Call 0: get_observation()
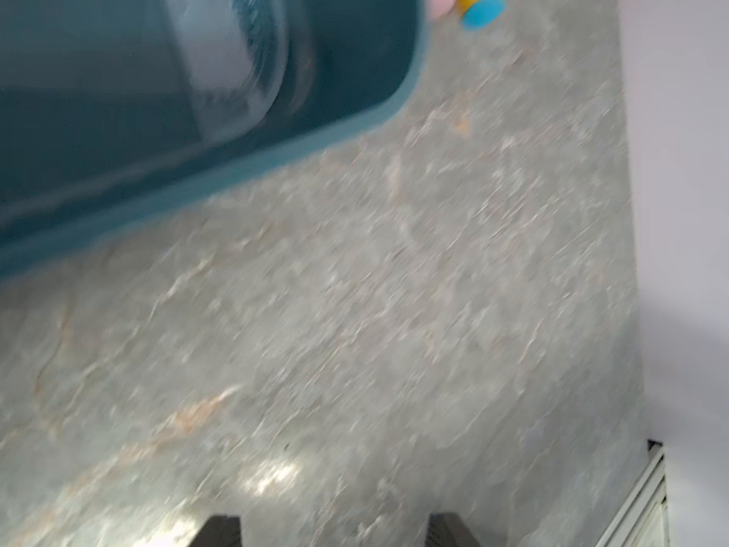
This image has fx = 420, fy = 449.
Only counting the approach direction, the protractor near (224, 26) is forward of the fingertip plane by 142 mm.
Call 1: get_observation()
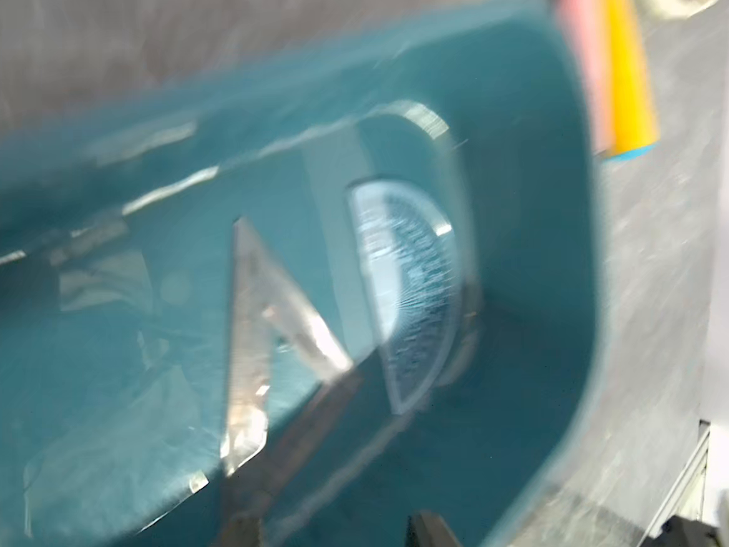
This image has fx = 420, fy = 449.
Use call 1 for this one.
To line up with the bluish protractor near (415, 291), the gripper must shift right.
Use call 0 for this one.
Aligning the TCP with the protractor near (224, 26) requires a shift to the left.
